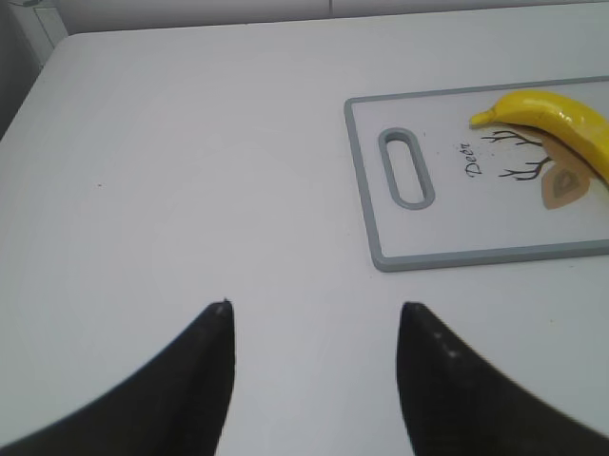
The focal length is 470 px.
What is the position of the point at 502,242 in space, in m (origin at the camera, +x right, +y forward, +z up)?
(0.166, 0.399, -0.024)

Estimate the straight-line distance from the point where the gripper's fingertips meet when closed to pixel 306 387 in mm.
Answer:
233

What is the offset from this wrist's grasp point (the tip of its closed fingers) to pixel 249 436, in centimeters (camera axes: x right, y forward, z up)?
(-4.1, 19.6, -11.7)

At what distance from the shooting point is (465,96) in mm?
526

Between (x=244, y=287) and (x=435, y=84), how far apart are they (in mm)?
335

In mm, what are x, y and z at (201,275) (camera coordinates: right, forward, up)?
(-90, 398, -53)

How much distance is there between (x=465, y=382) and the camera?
81 mm

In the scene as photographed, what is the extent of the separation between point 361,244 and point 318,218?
48 millimetres

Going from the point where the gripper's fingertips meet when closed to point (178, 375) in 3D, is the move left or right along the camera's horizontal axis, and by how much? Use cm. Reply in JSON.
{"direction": "left", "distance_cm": 2.5}

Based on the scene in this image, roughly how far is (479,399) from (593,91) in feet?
1.820

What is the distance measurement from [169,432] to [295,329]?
298mm

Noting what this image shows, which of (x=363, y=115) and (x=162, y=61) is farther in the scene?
(x=162, y=61)

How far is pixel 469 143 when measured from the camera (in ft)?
1.561

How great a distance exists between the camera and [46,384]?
34.5cm

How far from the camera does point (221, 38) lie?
25.20 inches

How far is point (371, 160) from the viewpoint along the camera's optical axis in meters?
0.470

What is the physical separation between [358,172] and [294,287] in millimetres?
141

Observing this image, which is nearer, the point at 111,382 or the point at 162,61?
the point at 111,382

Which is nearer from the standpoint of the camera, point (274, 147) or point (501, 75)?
point (274, 147)

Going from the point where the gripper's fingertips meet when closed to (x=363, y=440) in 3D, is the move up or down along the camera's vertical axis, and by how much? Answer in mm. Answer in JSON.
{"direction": "down", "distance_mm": 117}

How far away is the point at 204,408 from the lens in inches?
3.63

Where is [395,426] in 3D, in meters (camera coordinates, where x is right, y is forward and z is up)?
(0.059, 0.316, -0.142)

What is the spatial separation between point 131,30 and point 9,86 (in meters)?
0.184

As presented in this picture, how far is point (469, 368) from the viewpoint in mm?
86

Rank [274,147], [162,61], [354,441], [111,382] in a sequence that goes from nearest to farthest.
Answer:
[354,441], [111,382], [274,147], [162,61]

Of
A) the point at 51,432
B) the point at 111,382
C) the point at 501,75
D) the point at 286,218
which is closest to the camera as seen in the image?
the point at 51,432

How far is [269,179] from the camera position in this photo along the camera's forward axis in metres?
0.467
